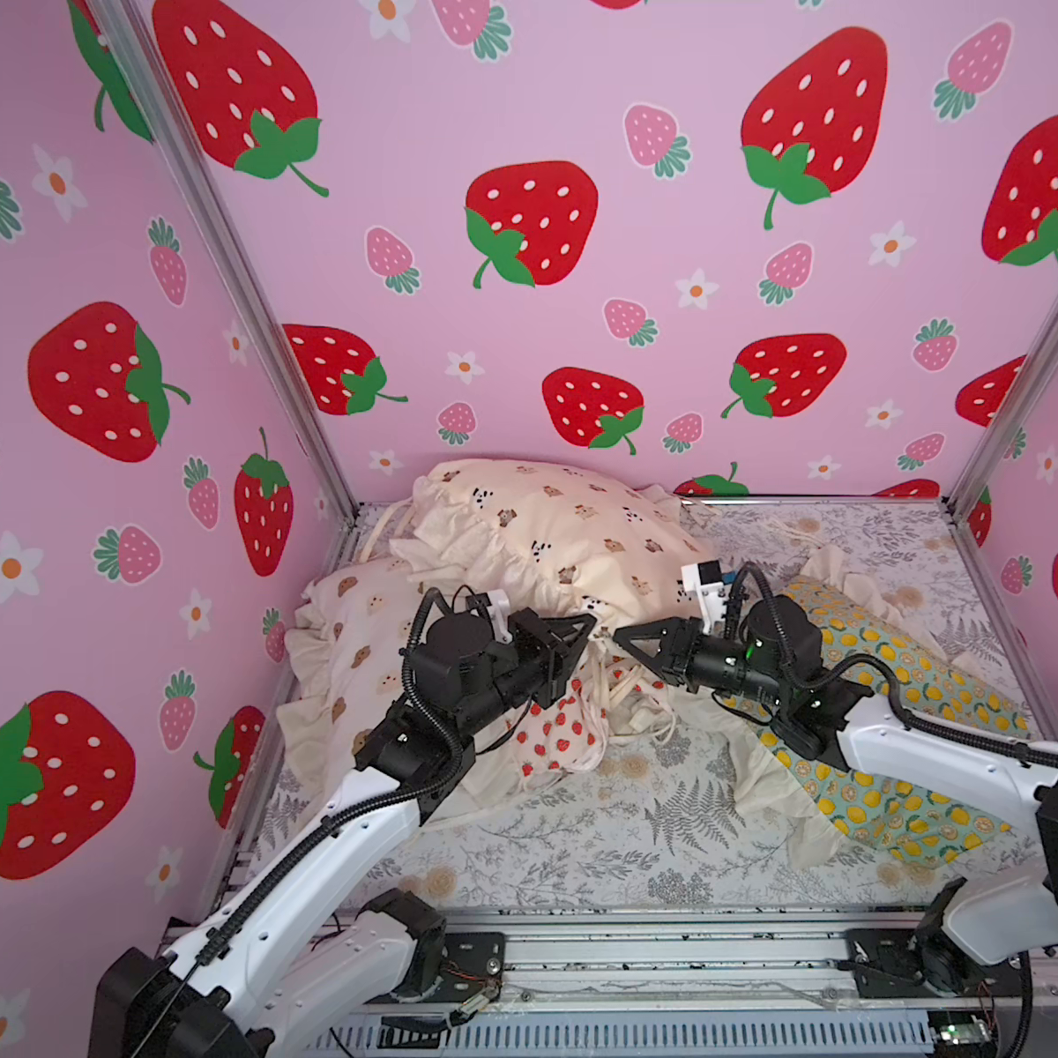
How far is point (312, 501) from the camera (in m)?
1.170
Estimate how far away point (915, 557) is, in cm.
116.3
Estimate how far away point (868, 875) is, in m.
0.824
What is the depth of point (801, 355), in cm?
104.2
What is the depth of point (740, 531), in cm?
120.8
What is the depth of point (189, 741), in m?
0.815
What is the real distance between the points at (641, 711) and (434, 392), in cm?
63.1
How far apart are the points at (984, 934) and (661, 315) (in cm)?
87.7
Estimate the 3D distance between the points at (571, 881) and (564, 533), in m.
0.448
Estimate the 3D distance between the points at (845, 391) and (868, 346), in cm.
8.2
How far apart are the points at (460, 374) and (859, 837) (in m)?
0.910
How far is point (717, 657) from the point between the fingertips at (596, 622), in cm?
14.6
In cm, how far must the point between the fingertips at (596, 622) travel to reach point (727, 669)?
16.0
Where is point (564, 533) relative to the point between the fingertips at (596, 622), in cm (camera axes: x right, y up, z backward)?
-4.7, 10.9, -12.0
